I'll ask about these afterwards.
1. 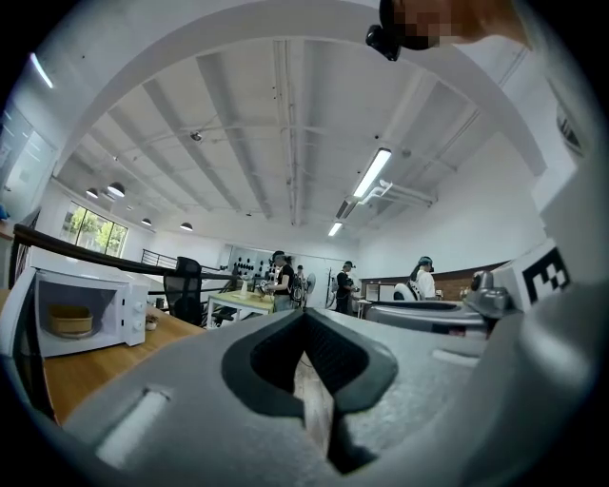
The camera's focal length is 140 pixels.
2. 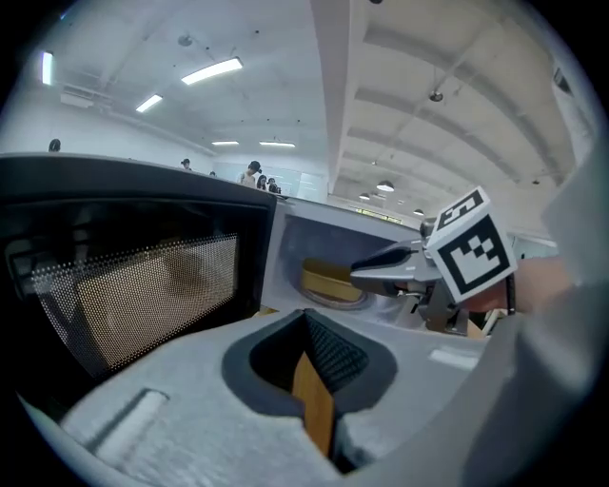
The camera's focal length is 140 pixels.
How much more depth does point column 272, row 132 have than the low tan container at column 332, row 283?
~4.35 metres
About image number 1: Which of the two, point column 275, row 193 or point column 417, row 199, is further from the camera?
point column 275, row 193
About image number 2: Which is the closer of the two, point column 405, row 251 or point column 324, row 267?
point column 405, row 251
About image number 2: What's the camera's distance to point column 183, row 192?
~0.09 metres
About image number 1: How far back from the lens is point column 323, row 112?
~1.76 metres
